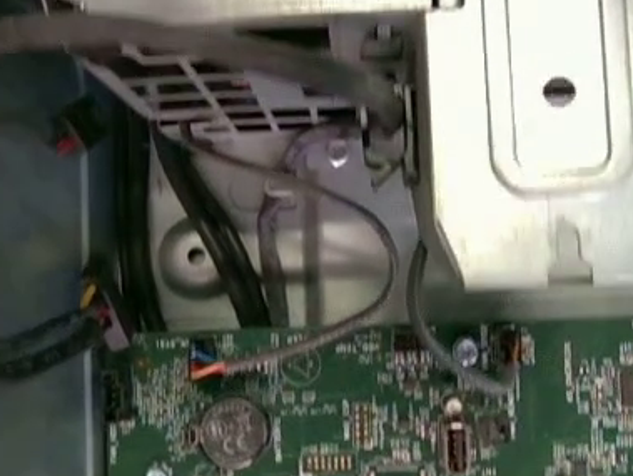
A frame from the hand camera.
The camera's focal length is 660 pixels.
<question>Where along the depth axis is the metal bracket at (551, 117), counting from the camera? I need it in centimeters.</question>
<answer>12.0 cm</answer>
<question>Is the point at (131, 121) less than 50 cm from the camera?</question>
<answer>yep</answer>
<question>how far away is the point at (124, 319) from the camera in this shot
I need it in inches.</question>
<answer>7.7 in</answer>
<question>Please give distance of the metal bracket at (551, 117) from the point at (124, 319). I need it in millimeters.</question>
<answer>133 mm</answer>
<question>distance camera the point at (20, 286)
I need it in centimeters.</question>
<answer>16.3 cm</answer>
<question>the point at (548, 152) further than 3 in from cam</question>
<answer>yep</answer>
